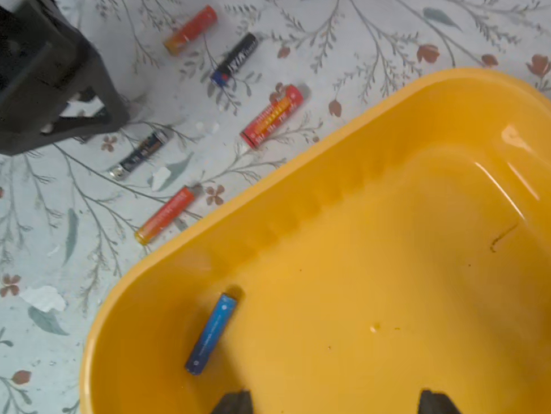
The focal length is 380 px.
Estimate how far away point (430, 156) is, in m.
0.244
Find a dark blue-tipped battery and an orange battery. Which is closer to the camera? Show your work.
Dark blue-tipped battery: pixel (226, 305), depth ≈ 22.0 cm
Orange battery: pixel (272, 116), depth ≈ 25.3 cm
Comparison: 22.0 < 25.3
Answer: dark blue-tipped battery
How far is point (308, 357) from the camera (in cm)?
22.0
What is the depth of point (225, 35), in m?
0.288
